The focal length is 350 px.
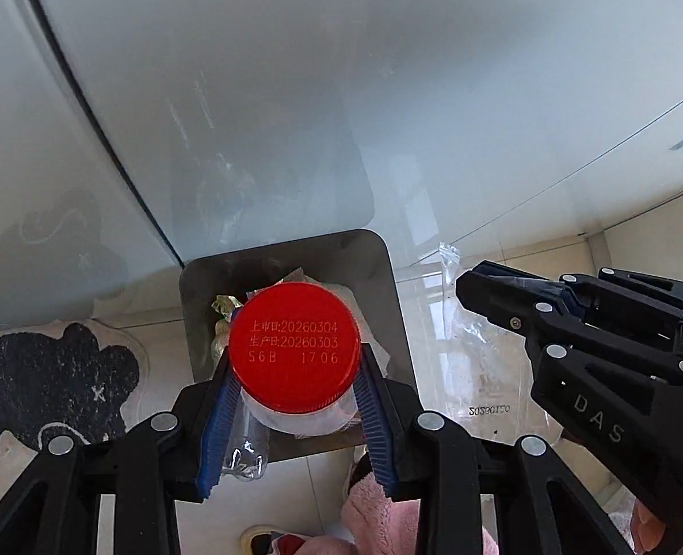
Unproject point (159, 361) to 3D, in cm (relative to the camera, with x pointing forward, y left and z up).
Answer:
(58.8, 33.8, -16.2)

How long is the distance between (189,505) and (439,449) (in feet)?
2.35

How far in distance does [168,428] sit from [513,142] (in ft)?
0.77

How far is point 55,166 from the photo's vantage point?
110 mm

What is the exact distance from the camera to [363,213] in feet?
0.94

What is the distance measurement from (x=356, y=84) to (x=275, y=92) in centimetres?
3.2

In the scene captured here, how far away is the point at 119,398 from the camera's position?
0.55m

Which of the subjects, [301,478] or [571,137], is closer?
[571,137]

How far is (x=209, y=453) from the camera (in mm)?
68

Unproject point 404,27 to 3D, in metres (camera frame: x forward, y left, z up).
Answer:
(0.094, -0.023, 0.081)

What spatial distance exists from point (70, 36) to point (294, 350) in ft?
0.36

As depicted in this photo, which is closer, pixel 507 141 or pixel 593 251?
pixel 507 141

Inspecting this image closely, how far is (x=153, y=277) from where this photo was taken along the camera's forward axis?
342mm

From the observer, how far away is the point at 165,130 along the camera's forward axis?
0.12 m

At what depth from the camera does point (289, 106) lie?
0.417 ft

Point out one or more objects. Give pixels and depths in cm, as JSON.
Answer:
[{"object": "open trash bin", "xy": [381, 298], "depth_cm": 34.7}, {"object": "red cap", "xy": [296, 346], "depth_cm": 9.5}, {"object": "pale cabinet doors", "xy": [241, 68], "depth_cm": 9.8}]

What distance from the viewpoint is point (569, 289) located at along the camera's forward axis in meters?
0.13

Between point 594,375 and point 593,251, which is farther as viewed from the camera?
point 593,251
